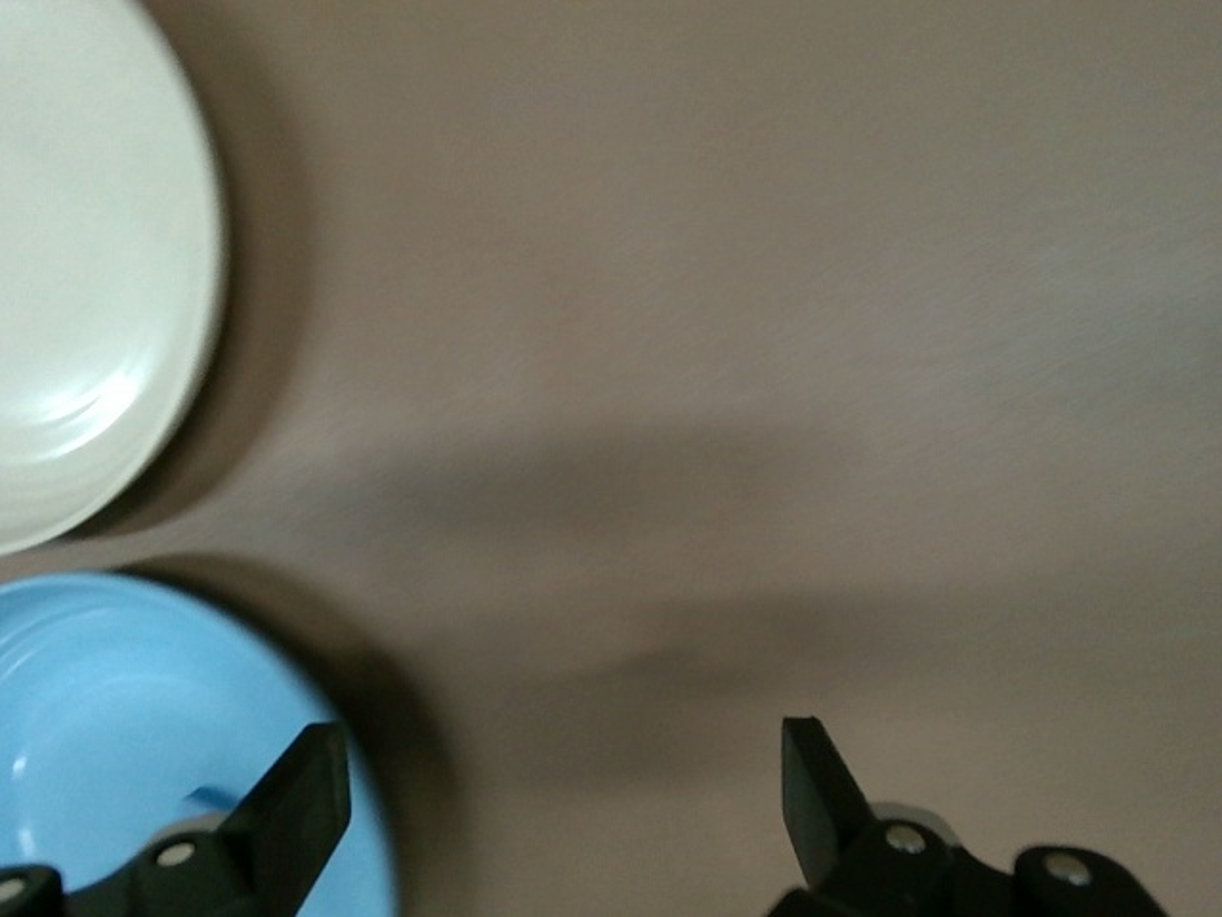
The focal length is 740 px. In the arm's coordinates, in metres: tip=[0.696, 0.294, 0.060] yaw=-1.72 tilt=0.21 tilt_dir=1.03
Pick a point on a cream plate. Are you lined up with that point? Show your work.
Cream plate: at (111, 228)
Spot straight below the gripper: (615, 652)
Offset right in the image ≈ -0.164 m
Offset up in the image ≈ 0.136 m
Image right, in the arm's axes = (cos(yaw), sin(yaw)) = (cos(-1.72), sin(-1.72)) = (-0.149, -0.989)
Image up, in the arm's axes = (-sin(yaw), cos(yaw)) = (0.989, -0.149)
Move = offset right * image right + offset up * image up = -0.164 * (-0.149, -0.989) + 0.136 * (0.989, -0.149) = (0.159, 0.142) m
Target = tip + move = (0.696, 0.294) + (0.159, 0.142) = (0.855, 0.436) m
Distance to move = sqrt(0.159^2 + 0.142^2) = 0.213 m
Lined up (within 0.02 m)? 0.213 >= 0.02, so no
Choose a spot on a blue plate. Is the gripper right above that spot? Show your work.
Blue plate: at (146, 707)
Spot straight below the gripper: (615, 652)
Offset right in the image ≈ -0.159 m
Offset up in the image ≈ -0.023 m
Image right, in the arm's axes = (cos(yaw), sin(yaw)) = (cos(-1.72), sin(-1.72)) = (-0.149, -0.989)
Image up, in the arm's axes = (-sin(yaw), cos(yaw)) = (0.989, -0.149)
Move = offset right * image right + offset up * image up = -0.159 * (-0.149, -0.989) + (-0.023) * (0.989, -0.149) = (0.001, 0.161) m
Target = tip + move = (0.696, 0.294) + (0.001, 0.161) = (0.697, 0.455) m
Distance to move = sqrt(0.001^2 + 0.161^2) = 0.161 m
Lined up (within 0.02 m)? 0.161 >= 0.02, so no
